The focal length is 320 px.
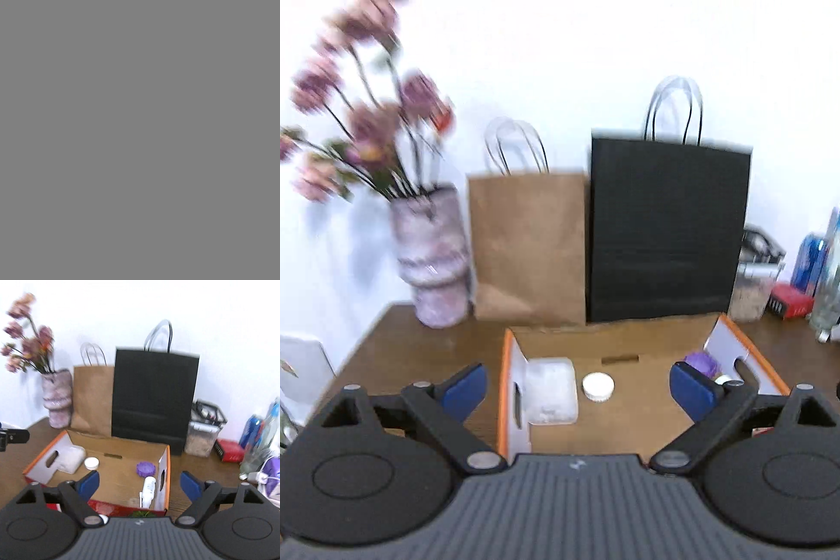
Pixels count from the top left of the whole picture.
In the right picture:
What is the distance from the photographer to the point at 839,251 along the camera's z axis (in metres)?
0.523

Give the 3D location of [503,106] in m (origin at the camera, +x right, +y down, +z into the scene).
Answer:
(-0.101, -0.299, 0.492)

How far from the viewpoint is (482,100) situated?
0.487 metres

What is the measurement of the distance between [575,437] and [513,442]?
9.7 centimetres

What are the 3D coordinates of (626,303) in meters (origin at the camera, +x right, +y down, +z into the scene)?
(0.110, 0.038, 0.527)

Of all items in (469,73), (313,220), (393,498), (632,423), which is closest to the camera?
(393,498)

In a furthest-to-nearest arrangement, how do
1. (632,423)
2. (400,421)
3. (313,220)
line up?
1. (313,220)
2. (632,423)
3. (400,421)

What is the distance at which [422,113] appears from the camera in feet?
1.096

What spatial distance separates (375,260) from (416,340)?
0.236 meters

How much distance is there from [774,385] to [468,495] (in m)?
0.399

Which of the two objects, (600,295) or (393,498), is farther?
(600,295)

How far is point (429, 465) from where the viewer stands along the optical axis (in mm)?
54

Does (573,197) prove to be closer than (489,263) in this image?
Yes

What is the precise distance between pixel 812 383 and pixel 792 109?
522mm

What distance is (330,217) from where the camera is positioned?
0.586 meters

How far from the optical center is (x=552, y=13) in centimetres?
41.1

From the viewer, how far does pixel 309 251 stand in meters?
0.622

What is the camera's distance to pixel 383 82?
45.7cm

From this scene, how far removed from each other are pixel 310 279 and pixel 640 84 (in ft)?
2.879

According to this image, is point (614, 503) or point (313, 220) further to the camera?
point (313, 220)

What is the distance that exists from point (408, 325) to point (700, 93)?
27.27 inches

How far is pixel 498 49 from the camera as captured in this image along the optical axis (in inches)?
17.49

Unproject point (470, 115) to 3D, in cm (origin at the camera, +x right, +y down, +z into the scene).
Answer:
(-16.1, -29.0, 50.0)
